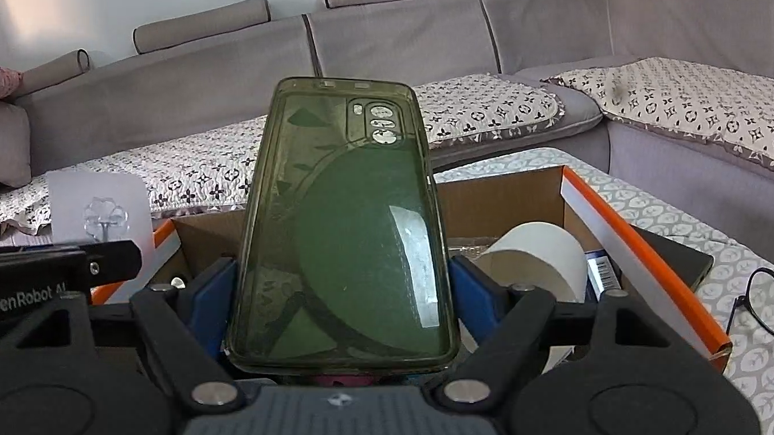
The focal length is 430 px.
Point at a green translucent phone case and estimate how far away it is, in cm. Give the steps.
Position in the image: (346, 236)
Endpoints: (244, 228), (444, 231)
Apparent size = sqrt((444 - 244)^2 + (231 - 228)^2) = 200 px
True size: about 5.8 cm
Distance = focal length * true size / apparent size = 430 * 5.8 / 200 = 12.5 cm
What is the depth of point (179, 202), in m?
0.716
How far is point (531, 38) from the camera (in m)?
1.313
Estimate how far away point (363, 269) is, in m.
0.114
